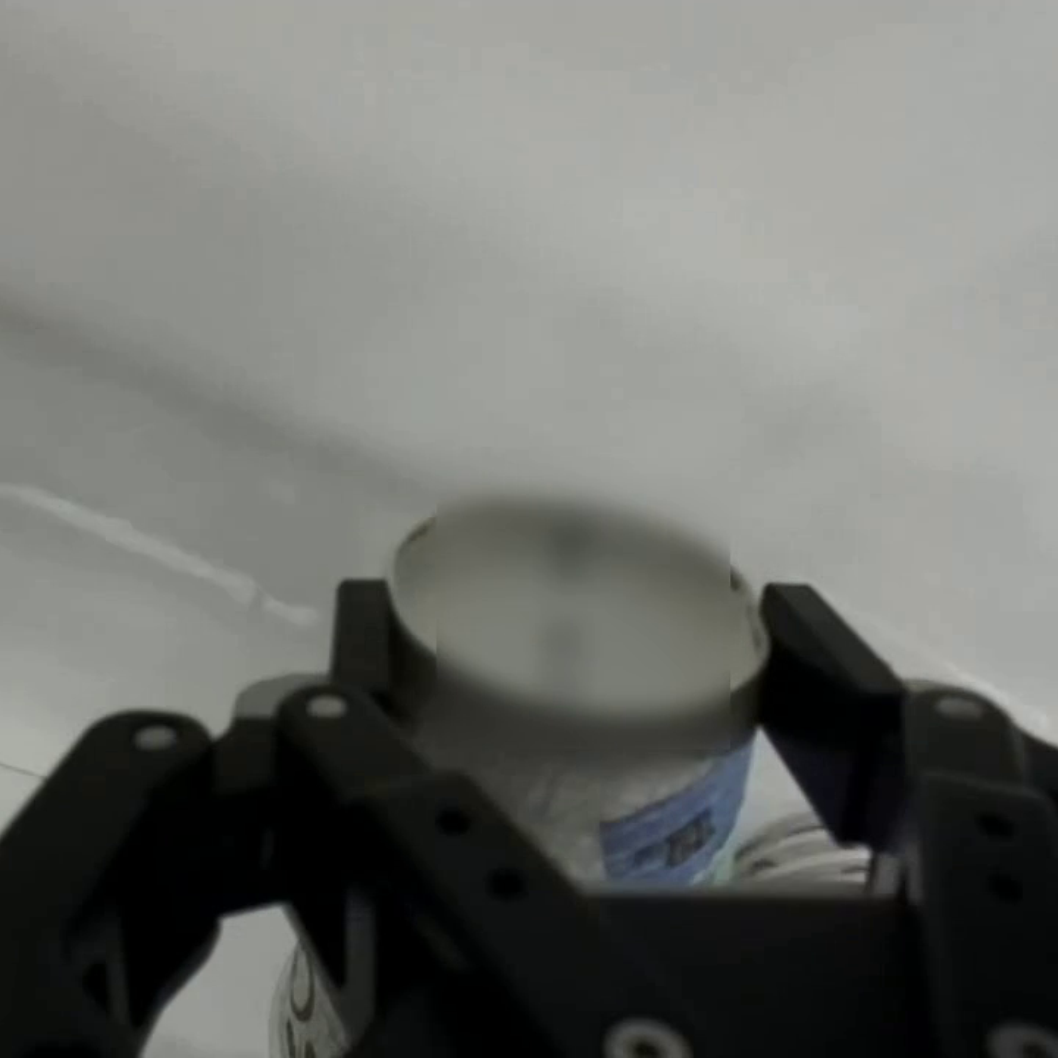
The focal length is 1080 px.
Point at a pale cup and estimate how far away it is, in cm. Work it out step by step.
Position in the image: (541, 794)
Opposite edges: (420, 667), (755, 720)
Span in the image = √((755 - 420)² + (720 - 667)²) = 339 px
Physical span ≈ 4.9 cm
Distance from the camera = focal length · physical span / span in the image = 1080 · 4.9 / 339 = 15.6 cm
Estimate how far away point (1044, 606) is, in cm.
31.5
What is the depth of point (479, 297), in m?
0.256
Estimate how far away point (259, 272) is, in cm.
25.4
